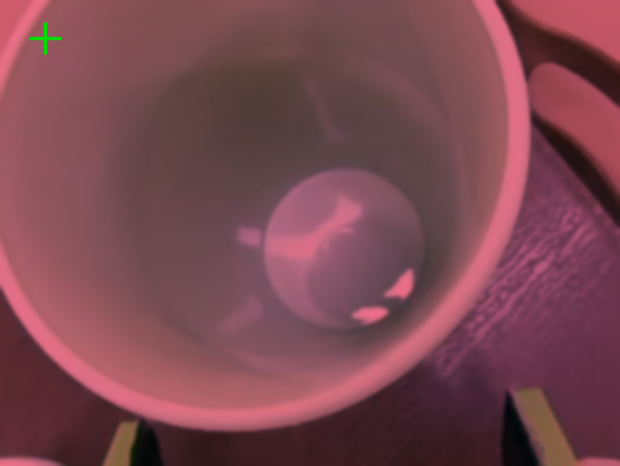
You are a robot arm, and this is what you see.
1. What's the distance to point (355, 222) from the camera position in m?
0.204
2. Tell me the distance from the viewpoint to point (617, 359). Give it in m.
0.226
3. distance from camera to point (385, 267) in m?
0.202
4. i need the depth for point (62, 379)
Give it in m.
0.238
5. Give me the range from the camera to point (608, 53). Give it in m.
0.254
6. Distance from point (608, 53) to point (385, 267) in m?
0.150
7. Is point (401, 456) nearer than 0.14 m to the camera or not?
No.
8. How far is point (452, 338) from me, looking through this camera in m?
0.232
